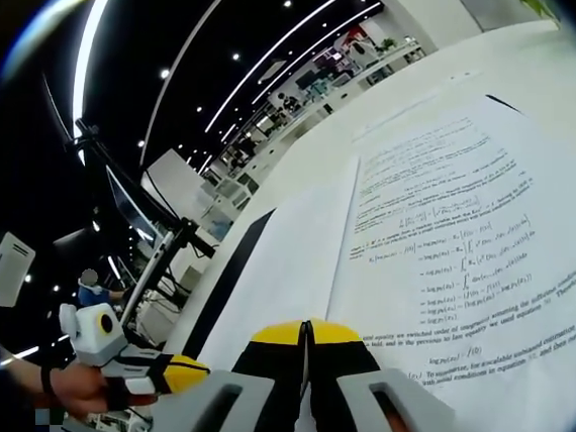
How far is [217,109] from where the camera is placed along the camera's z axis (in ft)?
15.960

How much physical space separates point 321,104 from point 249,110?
3918 mm

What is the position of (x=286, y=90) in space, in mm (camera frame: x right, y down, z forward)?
(-92, -3457, 5147)

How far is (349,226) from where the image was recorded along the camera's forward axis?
0.572 ft

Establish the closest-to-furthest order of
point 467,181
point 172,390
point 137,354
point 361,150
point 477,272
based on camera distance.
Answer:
point 477,272 → point 467,181 → point 172,390 → point 137,354 → point 361,150

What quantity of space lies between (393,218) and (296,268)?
98mm

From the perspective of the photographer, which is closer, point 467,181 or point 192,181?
point 467,181

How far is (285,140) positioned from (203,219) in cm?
246.6

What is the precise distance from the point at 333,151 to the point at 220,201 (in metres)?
3.331

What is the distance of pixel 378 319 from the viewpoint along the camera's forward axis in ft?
0.301

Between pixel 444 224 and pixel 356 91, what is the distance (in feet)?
7.299

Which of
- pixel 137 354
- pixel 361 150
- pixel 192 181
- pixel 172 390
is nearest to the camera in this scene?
pixel 172 390

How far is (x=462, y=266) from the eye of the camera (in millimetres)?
73

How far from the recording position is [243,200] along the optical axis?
129.93 inches

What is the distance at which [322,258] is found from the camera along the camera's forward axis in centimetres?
17.0

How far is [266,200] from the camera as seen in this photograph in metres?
0.540

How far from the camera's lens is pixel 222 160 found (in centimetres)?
533.8

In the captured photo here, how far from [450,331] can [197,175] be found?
5.027 m

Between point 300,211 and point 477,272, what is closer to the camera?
point 477,272

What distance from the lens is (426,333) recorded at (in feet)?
0.217

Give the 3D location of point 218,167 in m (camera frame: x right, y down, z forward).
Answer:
(-1.821, -1.299, 5.326)

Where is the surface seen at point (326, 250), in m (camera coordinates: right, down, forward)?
(0.032, 0.029, 0.175)
